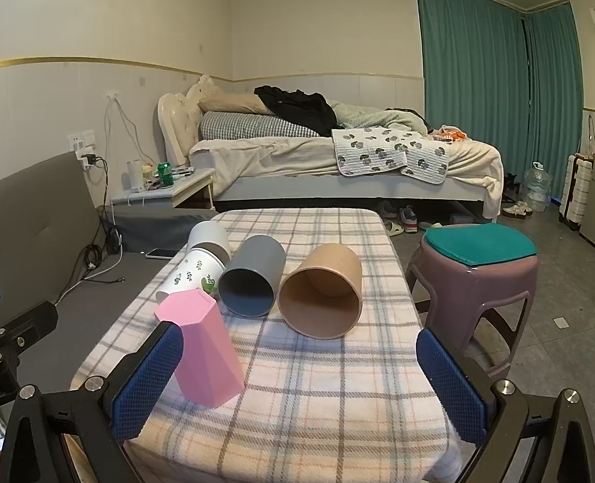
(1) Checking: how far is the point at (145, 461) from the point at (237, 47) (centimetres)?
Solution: 335.6
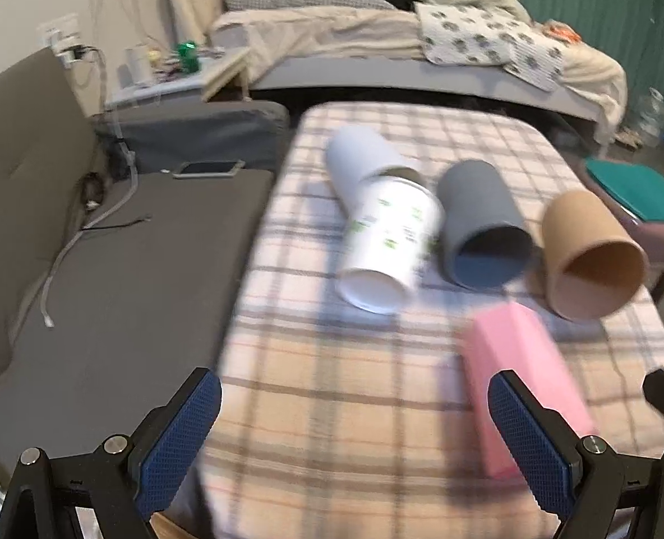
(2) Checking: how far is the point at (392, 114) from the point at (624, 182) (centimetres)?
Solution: 45.8
